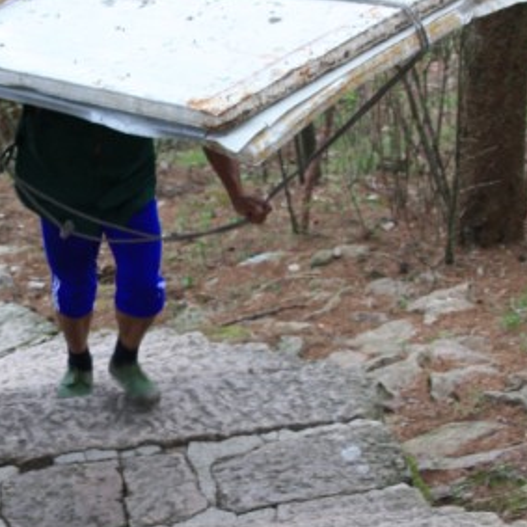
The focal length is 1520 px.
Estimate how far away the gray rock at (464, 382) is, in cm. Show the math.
Endpoints: (428, 390), (496, 374)
Physical size ≈ 27.9 cm
Apparent size = √((496 − 428)² + (390 − 374)²) = 70 px
Depth = focal length × physical size / apparent size = 1520 × 27.9 / 70 = 605.8 cm
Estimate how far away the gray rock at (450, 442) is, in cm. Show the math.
Endpoints: (409, 460), (498, 423)
Physical size ≈ 34.7 cm
Apparent size = √((498 − 409)² + (460 − 423)²) = 96 px
Depth = focal length × physical size / apparent size = 1520 × 34.7 / 96 = 549.4 cm
